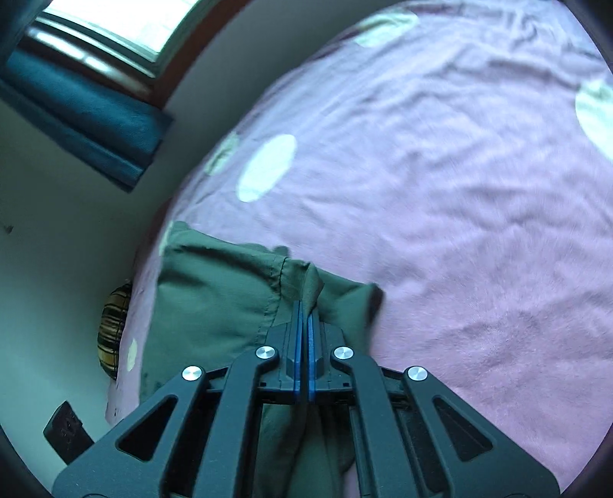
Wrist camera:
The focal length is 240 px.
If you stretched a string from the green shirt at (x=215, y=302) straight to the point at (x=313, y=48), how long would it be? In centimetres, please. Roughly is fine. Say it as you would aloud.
fifty-three centimetres
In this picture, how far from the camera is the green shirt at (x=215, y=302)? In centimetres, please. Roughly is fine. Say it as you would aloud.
sixteen centimetres
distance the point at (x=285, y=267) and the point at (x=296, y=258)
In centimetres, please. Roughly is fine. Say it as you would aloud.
two centimetres
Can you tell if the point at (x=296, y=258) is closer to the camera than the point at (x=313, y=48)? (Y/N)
Y
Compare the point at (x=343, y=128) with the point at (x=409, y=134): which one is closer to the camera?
the point at (x=409, y=134)
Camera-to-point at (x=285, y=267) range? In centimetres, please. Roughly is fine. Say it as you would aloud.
fourteen centimetres
